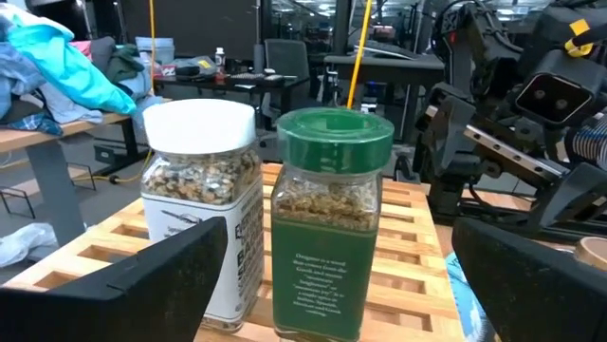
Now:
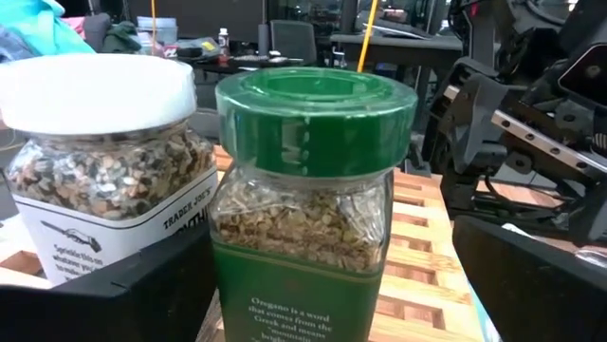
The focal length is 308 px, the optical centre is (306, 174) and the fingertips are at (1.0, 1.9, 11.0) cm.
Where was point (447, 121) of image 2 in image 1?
[428, 135]
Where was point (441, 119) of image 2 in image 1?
[424, 133]
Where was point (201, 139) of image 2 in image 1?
[256, 155]
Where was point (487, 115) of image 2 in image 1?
[459, 130]
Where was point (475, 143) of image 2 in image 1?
[450, 153]
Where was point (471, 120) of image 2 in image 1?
[447, 134]
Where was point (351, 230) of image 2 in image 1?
[358, 205]
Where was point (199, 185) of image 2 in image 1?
[256, 185]
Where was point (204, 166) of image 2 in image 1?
[258, 172]
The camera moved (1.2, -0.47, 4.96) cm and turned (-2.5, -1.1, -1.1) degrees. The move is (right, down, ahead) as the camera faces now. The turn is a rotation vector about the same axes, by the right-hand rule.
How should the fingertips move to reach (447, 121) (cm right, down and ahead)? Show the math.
Same point in image 1: (428, 135)
Lens distortion: small
Corrected for the turn = (428, 135) rotated by (2.5, 1.1, 1.1) degrees = (437, 123)
Parallax in x = 437 - 447 = -10 px
Pixels from centre = 437 - 306 = 131 px
Depth = (focal length × move right - pixels from centre × move ahead) / parallax = (308 × 1.2 - 131 × 4.96) / (-10) = (369.6 - 649.76) / (-10) = -280.16 / (-10) = 28.0 cm
Right of the camera = (x - centre x) × depth / focal length = (447 - 306) × 28.0 / 308 = 12.8 cm
Down from the camera = (y - centre y) × depth / focal length = (121 - 174) × 28.0 / 308 = -4.8 cm
Offset = (right, down, depth) - fingertips = (12.8, -4.8, 28.0) - (1.0, 1.9, 11.0) = (11.8, -6.7, 17.0) cm
Is that point where the fingertips would close? no
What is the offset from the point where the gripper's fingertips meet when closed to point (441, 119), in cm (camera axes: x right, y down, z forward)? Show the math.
Same point in image 1: (424, 133)
Lens distortion: small
Corrected for the turn = (424, 133) rotated by (2.5, 1.1, 1.1) degrees = (433, 121)
Parallax in x = 433 - 441 = -8 px, too small to triangulate
Depth ≈ 28.2 cm
Right of the camera ≈ 12.5 cm
Down from the camera ≈ -5.1 cm
Offset = (right, down, depth) - fingertips = (12.5, -5.1, 28.2) - (1.0, 1.9, 11.0) = (11.5, -7.0, 17.2) cm
Is that point where the fingertips would close? no
